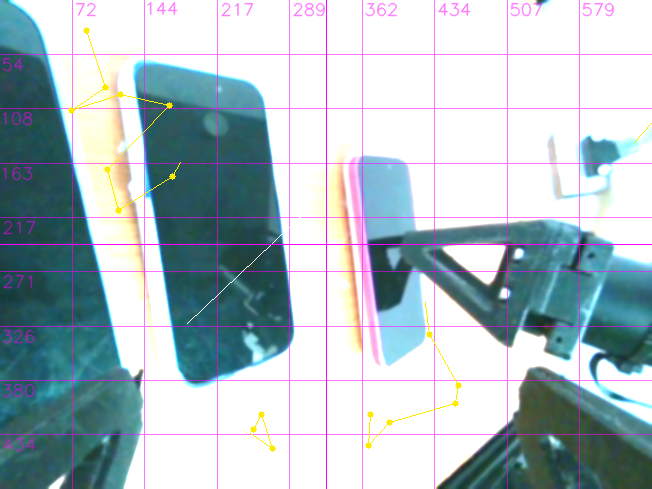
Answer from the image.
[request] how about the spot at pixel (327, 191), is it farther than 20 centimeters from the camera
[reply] Yes
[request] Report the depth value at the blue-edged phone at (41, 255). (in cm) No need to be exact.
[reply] 14 centimeters
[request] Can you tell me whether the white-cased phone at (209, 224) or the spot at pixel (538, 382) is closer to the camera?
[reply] The spot at pixel (538, 382)
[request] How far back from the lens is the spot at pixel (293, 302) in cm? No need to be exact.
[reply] 22 centimeters
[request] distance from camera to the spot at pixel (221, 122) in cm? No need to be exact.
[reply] 19 centimeters
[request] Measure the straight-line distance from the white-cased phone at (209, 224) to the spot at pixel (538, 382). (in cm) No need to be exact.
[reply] 15 centimeters
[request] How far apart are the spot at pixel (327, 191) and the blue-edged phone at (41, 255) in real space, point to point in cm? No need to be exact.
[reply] 17 centimeters
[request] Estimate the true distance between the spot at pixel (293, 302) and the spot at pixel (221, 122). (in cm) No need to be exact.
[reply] 10 centimeters
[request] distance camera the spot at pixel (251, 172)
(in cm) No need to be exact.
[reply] 20 centimeters
